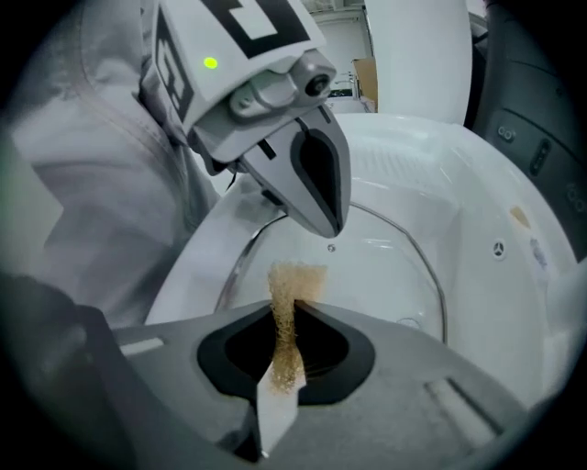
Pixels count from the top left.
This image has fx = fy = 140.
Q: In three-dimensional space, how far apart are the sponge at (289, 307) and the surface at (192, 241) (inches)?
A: 4.4 in.
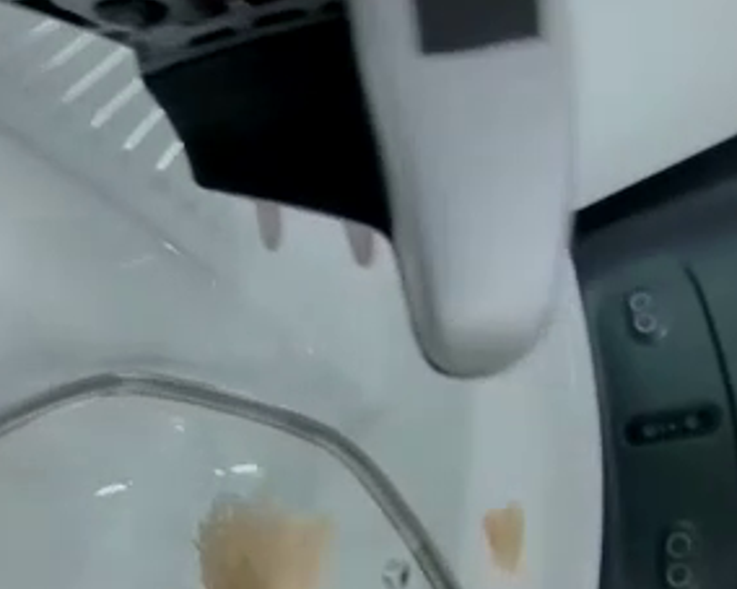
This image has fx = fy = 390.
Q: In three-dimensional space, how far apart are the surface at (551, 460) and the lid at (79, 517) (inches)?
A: 11.7 in.
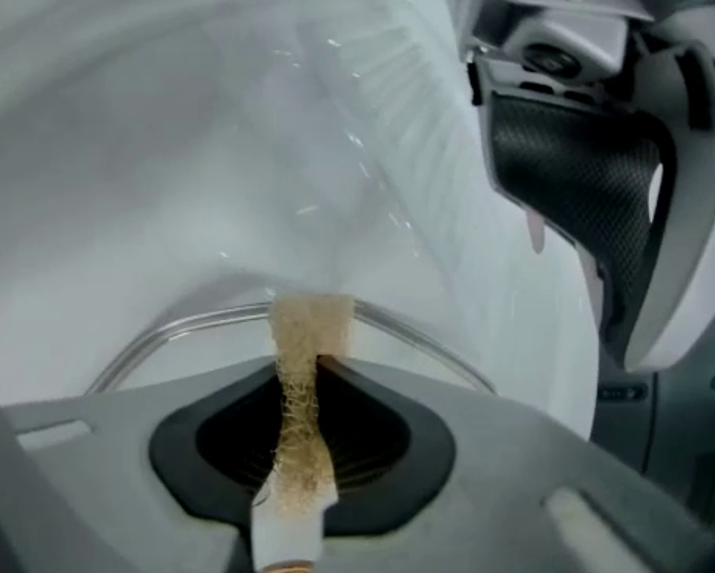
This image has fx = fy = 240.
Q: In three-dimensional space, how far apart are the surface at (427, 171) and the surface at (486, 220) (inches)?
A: 3.6 in.
